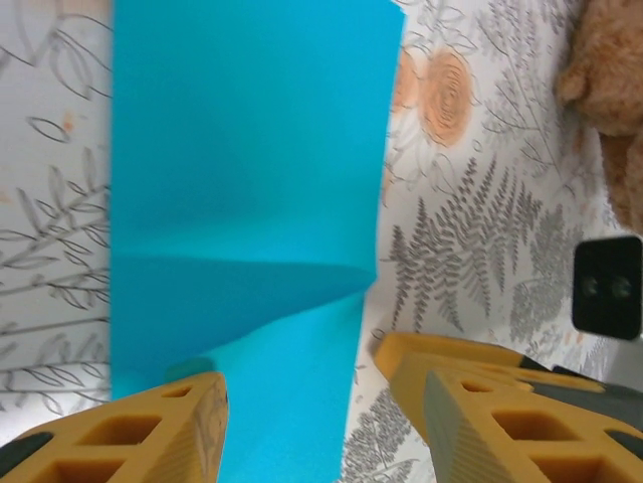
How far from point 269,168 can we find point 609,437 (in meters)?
0.101

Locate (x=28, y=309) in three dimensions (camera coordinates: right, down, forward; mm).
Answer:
(-66, 15, 89)

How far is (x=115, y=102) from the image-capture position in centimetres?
9.2

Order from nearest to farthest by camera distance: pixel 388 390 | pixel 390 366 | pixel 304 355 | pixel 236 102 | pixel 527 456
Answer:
pixel 527 456 < pixel 236 102 < pixel 304 355 < pixel 390 366 < pixel 388 390

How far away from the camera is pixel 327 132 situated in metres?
0.134

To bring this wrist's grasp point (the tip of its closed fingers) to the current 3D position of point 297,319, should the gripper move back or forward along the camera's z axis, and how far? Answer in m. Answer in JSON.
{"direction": "forward", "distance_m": 0.047}

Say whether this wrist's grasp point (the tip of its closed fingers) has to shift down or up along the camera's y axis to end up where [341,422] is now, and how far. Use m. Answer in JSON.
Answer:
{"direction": "down", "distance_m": 0.043}

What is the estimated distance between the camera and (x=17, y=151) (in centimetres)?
8.2

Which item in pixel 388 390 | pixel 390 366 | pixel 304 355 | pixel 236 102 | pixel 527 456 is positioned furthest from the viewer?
pixel 388 390

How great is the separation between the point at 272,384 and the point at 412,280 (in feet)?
0.268

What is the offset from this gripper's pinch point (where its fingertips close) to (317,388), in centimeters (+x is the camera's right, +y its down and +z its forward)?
(-0.2, 2.4, 6.3)

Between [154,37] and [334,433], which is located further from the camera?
[334,433]

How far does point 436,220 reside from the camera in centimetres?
18.8

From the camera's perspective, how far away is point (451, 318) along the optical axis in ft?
0.713

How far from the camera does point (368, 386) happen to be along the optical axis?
0.180m

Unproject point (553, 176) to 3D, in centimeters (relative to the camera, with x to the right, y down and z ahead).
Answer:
(16.2, -4.5, 27.0)

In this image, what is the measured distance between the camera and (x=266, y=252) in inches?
5.00

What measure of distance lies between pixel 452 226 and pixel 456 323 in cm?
5.9

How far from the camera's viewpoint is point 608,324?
0.165 meters

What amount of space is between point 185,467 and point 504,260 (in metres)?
0.229

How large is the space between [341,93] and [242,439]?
0.124 metres

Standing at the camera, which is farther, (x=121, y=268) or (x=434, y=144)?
(x=434, y=144)

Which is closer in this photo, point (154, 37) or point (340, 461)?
point (154, 37)

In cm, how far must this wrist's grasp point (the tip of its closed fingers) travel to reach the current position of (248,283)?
4.5

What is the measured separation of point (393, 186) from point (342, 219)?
3.1 centimetres

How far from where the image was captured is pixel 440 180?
18.4 centimetres

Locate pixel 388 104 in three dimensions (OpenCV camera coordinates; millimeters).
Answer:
(27, -52, 149)
